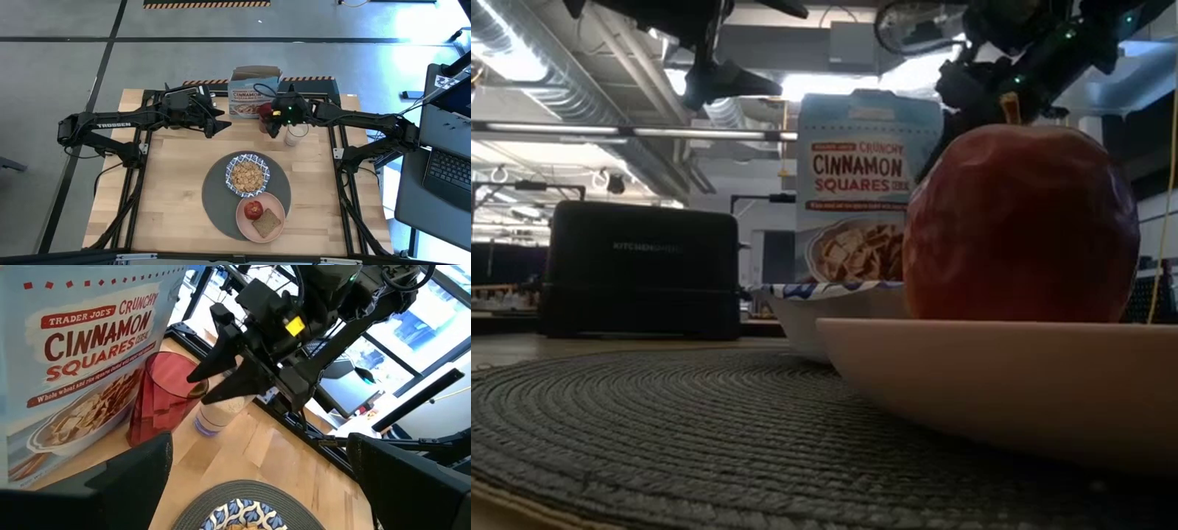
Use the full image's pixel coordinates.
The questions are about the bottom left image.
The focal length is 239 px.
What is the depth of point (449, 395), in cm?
270.5
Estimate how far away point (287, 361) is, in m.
0.30
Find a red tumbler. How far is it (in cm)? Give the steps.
Position in the image: (163, 398)
Opposite edges: (136, 395), (191, 409)
Span in the image = √((191 - 136)² + (409 - 395)²) = 57 px
Actual span ≈ 7.5 cm
Distance = focal length × actual span / span in the image = 239 × 7.5 / 57 = 31.4 cm
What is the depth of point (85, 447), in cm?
32.9
